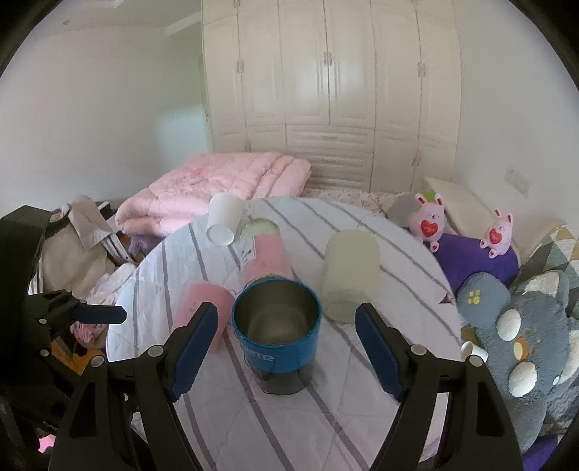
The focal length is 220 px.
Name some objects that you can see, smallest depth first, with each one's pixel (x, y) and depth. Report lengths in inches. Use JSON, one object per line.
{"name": "blue cup", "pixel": [295, 292], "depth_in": 7.1}
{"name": "pink cup", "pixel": [197, 294], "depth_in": 9.2}
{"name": "white cup", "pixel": [350, 275], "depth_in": 9.6}
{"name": "pink cup", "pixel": [263, 255], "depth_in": 10.9}
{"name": "white cup", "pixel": [225, 214], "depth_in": 15.4}
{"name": "pink plush toy", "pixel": [427, 224], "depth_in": 22.1}
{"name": "purple cushion", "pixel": [459, 257], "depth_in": 22.1}
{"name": "pink quilt", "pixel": [185, 192], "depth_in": 39.4}
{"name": "purple cushion", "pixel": [144, 244], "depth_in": 44.8}

